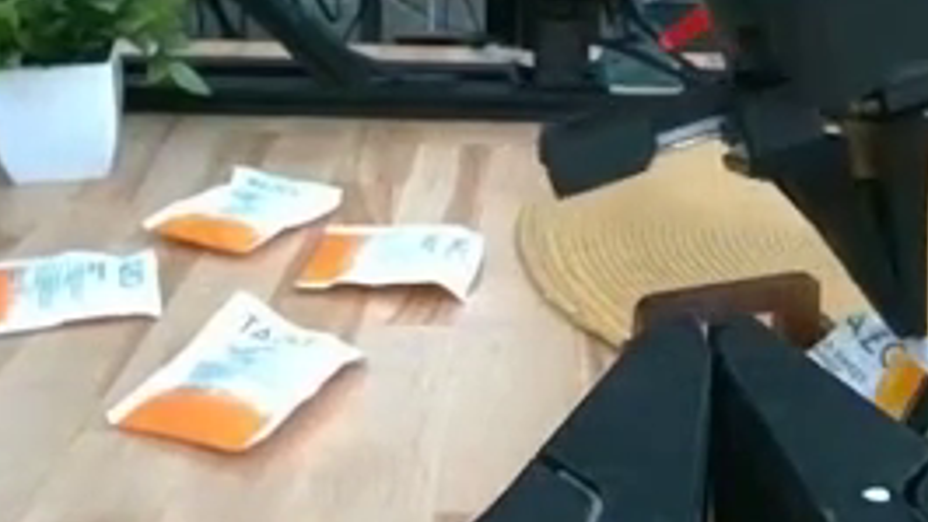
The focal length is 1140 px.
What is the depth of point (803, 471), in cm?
7.3
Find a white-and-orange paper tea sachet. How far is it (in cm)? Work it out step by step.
Pixel: (362, 253)
Edge pixels: (314, 254), (482, 262)
Apparent size = √((482 − 314)² + (262 − 254)²) = 168 px
Actual size ≈ 7.9 cm
Distance from the camera = focal length × actual size / apparent size = 1140 × 7.9 / 168 = 53.6 cm
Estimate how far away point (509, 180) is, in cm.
62.9
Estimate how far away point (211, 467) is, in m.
0.376
